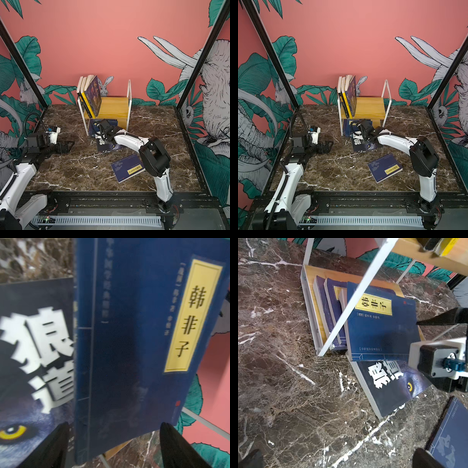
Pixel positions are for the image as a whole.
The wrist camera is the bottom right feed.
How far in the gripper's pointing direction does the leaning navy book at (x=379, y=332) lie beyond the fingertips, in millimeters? 233 mm
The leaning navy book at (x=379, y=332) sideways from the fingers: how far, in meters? 0.09 m right
